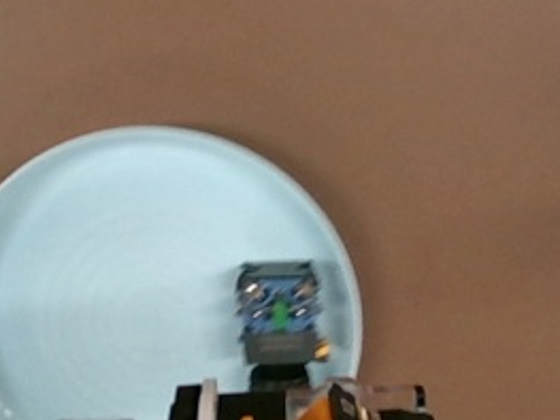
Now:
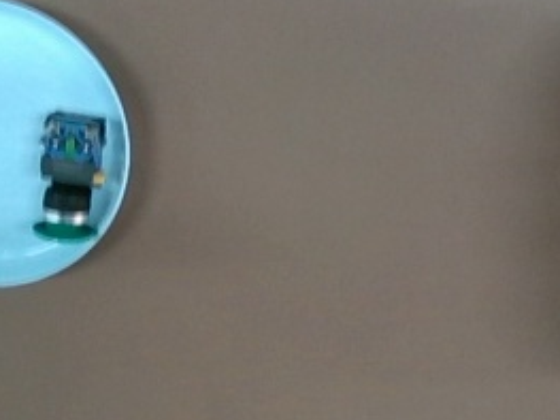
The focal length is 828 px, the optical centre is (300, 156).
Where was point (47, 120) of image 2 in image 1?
[240, 280]
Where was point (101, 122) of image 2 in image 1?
[309, 268]
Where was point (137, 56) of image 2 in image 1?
[340, 169]
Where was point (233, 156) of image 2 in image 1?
[486, 280]
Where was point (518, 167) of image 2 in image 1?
out of view
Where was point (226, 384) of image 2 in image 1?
out of view
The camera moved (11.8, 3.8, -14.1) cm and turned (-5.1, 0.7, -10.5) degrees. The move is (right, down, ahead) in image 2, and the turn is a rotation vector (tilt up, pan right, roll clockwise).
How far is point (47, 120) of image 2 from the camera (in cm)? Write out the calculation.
Same point in image 1: (240, 280)
Lens distortion: small
With the camera's turn undone = (240, 280) rotated by (5.1, -0.7, 10.5) degrees = (216, 192)
Shift in x = 216 − 47 = 169 px
Pixels from centre = 216 − 300 = -84 px
Depth = (focal length × move right − pixels from centre × move ahead) ÷ shift = (828 × 11.8 − (-84) × (-14.1)) ÷ 169 = (9770.4 − 1184.4) ÷ 169 = 8586 ÷ 169 = 50.8 cm
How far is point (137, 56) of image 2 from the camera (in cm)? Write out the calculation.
Same point in image 1: (340, 169)
Lens distortion: small
With the camera's turn undone = (340, 169) rotated by (5.1, -0.7, 10.5) degrees = (334, 102)
Shift in x = 334 − 137 = 197 px
Pixels from centre = 334 − 300 = 34 px
Depth = (focal length × move right − pixels from centre × move ahead) ÷ shift = (828 × 11.8 − 34 × (-14.1)) ÷ 197 = (9770.4 − (-479.4)) ÷ 197 = 10249.8 ÷ 197 = 52.0 cm
